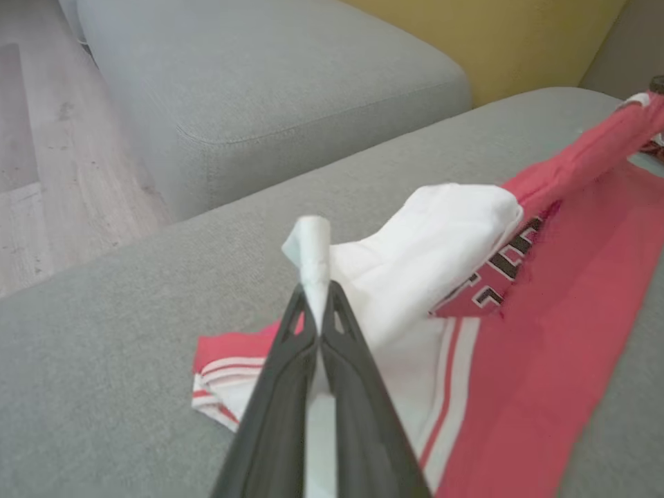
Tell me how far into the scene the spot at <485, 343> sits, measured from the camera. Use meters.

0.206 meters.

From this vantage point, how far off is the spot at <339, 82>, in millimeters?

526 millimeters.

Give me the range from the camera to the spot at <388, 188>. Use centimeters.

32.6 centimeters.

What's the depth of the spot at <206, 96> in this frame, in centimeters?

47.6 centimeters.

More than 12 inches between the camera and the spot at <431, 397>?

No.

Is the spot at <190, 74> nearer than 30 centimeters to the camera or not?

No.

